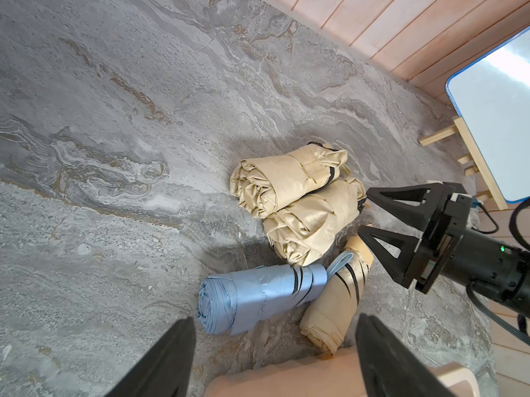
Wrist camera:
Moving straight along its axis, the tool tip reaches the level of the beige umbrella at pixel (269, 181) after 6.8 inches.
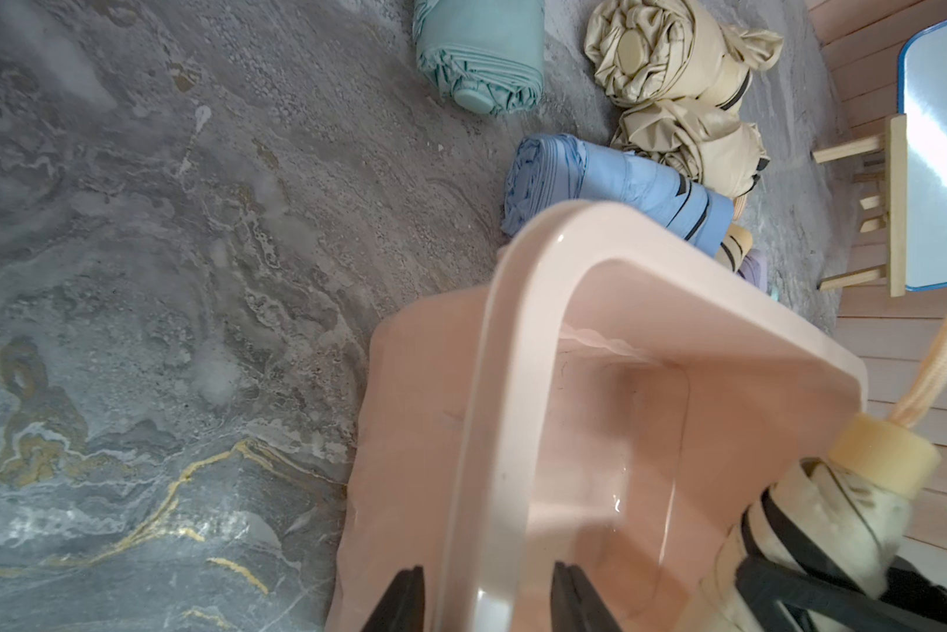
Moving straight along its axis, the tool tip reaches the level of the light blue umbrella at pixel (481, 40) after 6.3 inches.
